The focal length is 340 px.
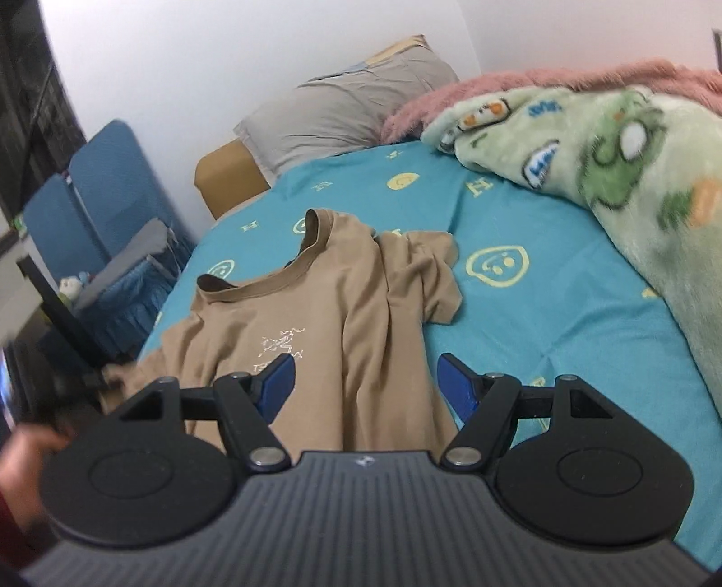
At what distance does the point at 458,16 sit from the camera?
81.6 cm

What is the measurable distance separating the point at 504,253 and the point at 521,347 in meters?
0.131

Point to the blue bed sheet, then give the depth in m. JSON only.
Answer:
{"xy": [542, 325], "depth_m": 0.260}

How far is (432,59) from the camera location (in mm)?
871

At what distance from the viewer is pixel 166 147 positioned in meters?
0.975

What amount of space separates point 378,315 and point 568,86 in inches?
19.71

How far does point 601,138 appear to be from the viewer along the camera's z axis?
0.289 metres

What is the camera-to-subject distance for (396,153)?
0.741 metres

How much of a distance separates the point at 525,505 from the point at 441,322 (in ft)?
0.873

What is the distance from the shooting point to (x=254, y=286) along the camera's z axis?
0.400m

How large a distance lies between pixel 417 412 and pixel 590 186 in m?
0.308

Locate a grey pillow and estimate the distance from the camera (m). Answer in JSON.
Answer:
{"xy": [343, 109], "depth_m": 0.863}

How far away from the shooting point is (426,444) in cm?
21.6

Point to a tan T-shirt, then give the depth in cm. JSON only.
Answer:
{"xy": [316, 316], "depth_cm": 33.3}

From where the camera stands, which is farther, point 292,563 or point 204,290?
point 204,290

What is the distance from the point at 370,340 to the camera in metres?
0.297

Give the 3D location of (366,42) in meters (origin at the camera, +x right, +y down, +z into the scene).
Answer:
(-0.006, -0.764, 0.863)

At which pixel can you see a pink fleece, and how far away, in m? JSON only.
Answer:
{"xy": [564, 77], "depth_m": 0.430}

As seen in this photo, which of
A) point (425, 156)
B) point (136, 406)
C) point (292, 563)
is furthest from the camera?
point (425, 156)

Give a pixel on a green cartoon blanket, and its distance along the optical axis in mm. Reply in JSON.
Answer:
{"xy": [609, 181], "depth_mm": 280}

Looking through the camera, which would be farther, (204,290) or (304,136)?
(304,136)

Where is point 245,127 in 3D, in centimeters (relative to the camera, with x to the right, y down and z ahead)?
(-38.6, -49.2, 92.5)
